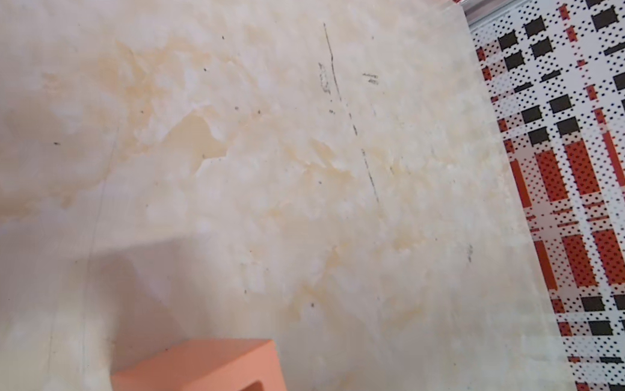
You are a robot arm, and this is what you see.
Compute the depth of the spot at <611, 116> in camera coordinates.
Seen from the camera, the spot at <611, 116> lies at a depth of 628 mm.

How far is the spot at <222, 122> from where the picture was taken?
Along the camera's viewing axis, the spot at <222, 122> is 238 mm out.

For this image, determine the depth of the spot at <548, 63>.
Looking through the camera, the spot at <548, 63> is about 661 mm away.

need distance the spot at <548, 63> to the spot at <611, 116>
The Euclidean distance from the spot at <548, 63> to the spot at <611, 116> measures 100 mm.

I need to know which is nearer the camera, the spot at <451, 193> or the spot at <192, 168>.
Comparing the spot at <451, 193> and the spot at <192, 168>, the smaller distance from the camera belongs to the spot at <192, 168>.

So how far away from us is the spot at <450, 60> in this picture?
The spot at <450, 60> appears at a camera distance of 549 mm.

